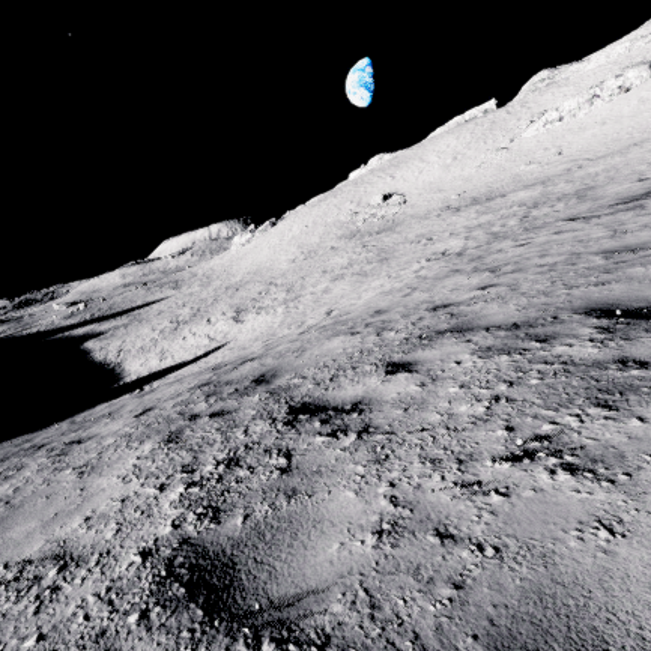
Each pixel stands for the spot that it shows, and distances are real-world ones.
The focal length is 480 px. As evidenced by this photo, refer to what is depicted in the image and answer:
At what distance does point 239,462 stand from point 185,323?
45145 millimetres

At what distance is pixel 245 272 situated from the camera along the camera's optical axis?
223ft

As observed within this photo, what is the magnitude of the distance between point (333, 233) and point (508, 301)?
57906mm

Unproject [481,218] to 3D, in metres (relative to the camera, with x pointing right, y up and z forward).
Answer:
(10.27, 7.18, 33.33)

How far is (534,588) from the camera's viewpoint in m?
1.70

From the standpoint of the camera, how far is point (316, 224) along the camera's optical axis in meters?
69.6

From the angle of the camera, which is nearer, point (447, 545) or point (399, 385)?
point (447, 545)

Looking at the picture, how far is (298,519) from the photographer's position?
2.47 m

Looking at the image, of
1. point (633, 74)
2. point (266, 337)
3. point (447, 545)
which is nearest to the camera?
point (447, 545)

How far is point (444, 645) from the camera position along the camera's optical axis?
1561 mm

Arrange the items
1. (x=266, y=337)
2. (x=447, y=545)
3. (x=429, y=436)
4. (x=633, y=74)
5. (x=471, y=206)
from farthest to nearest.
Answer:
(x=633, y=74) → (x=471, y=206) → (x=266, y=337) → (x=429, y=436) → (x=447, y=545)

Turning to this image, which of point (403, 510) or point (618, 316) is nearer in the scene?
point (403, 510)

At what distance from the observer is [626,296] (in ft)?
16.2

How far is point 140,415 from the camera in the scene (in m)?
6.67

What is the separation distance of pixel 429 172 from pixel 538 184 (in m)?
25.1

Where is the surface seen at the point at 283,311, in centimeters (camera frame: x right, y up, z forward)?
(-312, 97, 3391)

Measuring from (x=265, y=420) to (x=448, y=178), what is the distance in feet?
197

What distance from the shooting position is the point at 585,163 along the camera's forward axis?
40.3 metres

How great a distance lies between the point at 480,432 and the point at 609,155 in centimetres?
4353

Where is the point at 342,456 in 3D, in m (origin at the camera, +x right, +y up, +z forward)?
(0.09, -0.82, 3.06)

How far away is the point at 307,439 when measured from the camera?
352cm

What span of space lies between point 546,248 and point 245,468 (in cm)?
1003

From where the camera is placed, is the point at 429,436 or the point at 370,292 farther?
the point at 370,292
